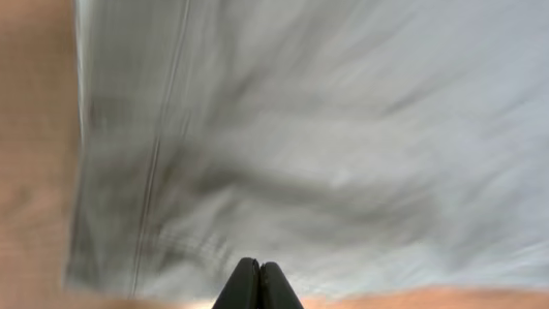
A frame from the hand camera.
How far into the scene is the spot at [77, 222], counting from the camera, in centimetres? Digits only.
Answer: 20.5
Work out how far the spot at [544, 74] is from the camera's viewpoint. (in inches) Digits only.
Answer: 8.3
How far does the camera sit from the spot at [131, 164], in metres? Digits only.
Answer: 0.193
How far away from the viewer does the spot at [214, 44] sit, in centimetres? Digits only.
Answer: 17.0
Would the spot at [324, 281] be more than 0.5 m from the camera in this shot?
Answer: no
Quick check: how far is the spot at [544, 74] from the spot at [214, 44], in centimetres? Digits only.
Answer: 20.0
